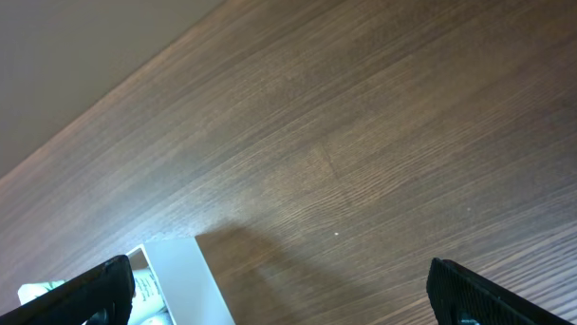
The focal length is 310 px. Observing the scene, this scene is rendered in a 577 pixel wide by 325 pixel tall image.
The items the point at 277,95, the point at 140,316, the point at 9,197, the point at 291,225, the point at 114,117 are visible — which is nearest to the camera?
the point at 140,316

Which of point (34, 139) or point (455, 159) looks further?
point (34, 139)

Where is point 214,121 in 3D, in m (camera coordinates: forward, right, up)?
(0.466, -0.111, 0.063)

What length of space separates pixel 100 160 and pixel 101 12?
23.7 cm

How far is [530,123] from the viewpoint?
34.3 cm

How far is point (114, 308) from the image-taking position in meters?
0.085

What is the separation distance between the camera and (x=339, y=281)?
1.241 ft

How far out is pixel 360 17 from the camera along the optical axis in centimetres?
42.2

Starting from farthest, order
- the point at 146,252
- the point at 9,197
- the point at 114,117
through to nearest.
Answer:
the point at 9,197 → the point at 114,117 → the point at 146,252

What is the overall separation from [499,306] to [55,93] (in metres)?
0.615

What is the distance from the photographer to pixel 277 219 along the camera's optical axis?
1.357ft

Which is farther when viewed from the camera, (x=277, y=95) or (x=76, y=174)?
(x=76, y=174)

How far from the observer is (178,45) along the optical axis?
509mm

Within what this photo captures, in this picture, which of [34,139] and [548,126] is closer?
[548,126]

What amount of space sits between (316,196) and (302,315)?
0.488 ft

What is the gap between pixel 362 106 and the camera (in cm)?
40.2

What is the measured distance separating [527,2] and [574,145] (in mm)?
179

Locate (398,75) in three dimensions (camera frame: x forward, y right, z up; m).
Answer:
(0.395, 0.142, 0.112)

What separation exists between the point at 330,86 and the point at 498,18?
0.217 metres

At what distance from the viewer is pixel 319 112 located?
0.419 meters

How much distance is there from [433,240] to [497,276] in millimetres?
71

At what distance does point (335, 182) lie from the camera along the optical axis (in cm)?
39.8

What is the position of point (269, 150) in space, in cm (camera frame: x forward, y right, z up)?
(43.2, -2.7, 1.7)
